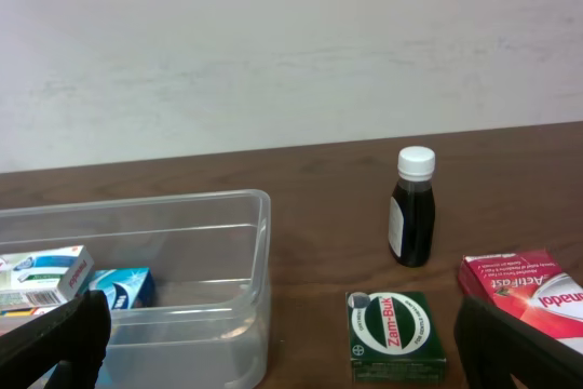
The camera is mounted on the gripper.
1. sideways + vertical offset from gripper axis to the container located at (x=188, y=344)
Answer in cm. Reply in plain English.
The gripper should go 5.5 cm left and 9.4 cm down.
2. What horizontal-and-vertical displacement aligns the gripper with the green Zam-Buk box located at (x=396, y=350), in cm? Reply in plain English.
Just 7.8 cm right and 12.6 cm down.
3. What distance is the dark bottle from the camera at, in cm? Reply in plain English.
The dark bottle sits about 31.2 cm away.
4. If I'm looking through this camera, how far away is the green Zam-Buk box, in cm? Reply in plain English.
It's 23.8 cm away.
